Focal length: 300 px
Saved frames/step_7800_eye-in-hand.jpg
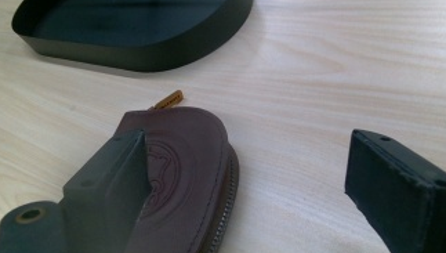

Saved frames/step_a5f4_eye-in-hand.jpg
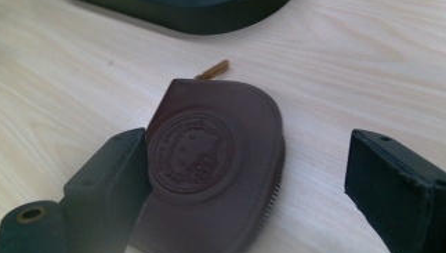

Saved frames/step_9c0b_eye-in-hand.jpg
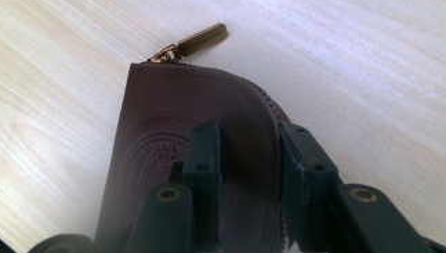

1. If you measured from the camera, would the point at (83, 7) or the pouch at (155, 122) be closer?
pouch at (155, 122)
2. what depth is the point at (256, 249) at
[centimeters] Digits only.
9.6
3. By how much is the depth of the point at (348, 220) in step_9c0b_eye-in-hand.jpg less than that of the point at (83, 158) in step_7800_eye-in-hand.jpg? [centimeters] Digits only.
15.9
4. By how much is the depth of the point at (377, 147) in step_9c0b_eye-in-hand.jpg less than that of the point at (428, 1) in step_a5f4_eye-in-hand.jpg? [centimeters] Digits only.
7.2
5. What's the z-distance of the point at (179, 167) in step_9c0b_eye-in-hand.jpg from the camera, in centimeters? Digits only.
9.2
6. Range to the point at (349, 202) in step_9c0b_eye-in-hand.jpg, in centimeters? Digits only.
6.7
